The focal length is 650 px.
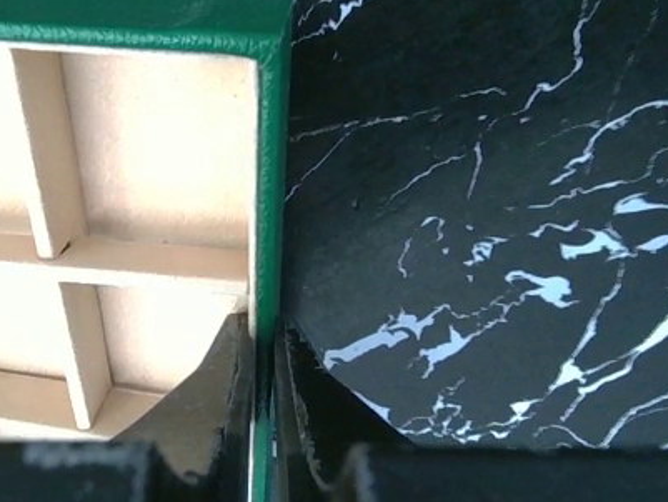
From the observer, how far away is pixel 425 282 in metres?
0.214

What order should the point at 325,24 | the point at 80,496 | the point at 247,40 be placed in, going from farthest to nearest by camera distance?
1. the point at 325,24
2. the point at 247,40
3. the point at 80,496

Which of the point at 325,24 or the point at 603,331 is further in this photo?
the point at 603,331

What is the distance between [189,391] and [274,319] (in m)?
0.035

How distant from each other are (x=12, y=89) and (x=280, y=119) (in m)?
0.046

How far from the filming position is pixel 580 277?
0.696 ft

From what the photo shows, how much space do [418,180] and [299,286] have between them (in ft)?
0.172

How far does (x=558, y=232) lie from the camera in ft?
0.674

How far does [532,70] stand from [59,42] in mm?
131

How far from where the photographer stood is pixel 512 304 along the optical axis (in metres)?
0.217

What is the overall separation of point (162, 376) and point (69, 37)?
9.0 centimetres

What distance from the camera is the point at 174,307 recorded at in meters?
0.147

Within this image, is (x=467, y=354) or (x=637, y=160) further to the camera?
(x=467, y=354)

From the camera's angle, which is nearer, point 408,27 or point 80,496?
point 80,496

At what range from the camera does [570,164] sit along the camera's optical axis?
195mm

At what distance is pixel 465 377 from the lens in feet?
0.758

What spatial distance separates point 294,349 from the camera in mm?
119

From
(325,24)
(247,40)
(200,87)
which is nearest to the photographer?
(247,40)

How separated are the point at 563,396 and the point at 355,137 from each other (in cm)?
11.8

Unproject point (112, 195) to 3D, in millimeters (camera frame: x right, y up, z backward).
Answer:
(-45, 11, -130)

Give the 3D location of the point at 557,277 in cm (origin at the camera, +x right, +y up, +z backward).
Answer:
(7.0, -0.8, -21.2)

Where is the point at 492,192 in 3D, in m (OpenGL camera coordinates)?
(0.047, 0.017, -0.200)

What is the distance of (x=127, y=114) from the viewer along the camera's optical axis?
12.0 centimetres
